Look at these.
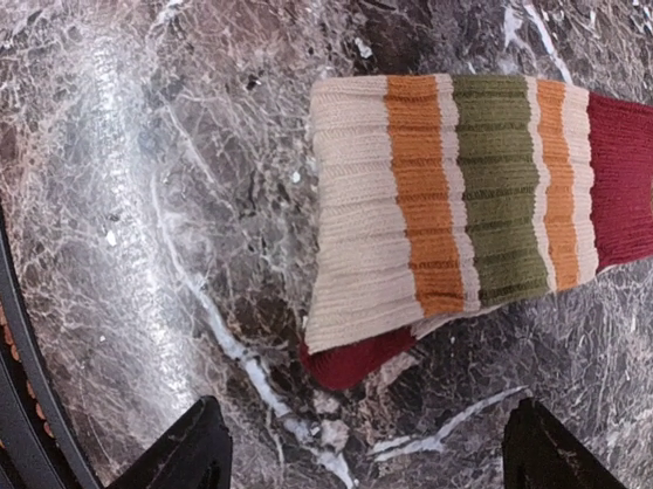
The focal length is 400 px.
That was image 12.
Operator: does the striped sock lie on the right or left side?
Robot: right
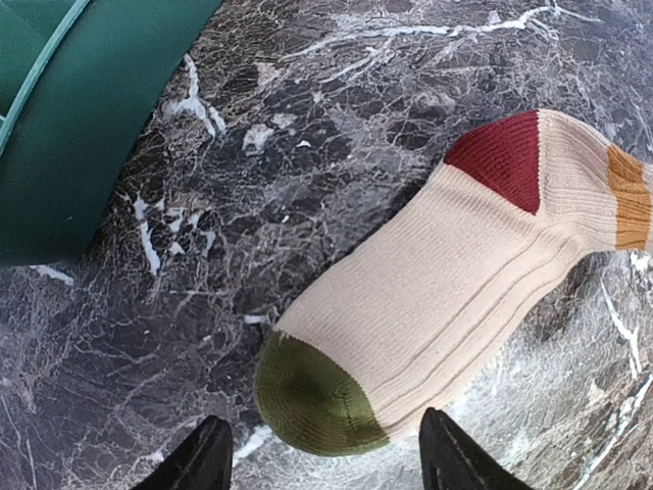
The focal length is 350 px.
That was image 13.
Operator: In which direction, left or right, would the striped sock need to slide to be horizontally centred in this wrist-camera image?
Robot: left
